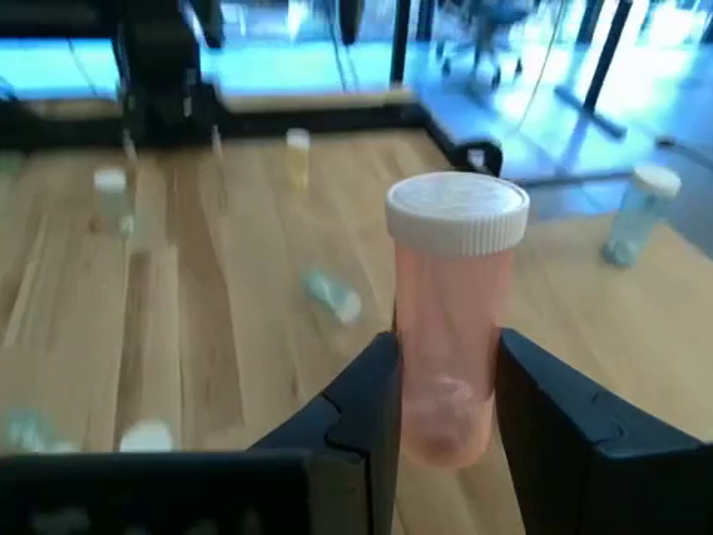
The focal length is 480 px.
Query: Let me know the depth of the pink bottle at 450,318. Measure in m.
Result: 0.089
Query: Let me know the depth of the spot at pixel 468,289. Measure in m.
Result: 0.085
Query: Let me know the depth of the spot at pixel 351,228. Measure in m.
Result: 0.556
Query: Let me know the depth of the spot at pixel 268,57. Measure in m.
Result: 3.367
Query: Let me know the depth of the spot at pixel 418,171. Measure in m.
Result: 0.664
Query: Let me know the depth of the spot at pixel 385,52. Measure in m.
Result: 3.514
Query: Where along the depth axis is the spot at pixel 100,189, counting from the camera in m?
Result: 0.491
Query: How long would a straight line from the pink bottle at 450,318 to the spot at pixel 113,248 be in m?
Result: 0.495
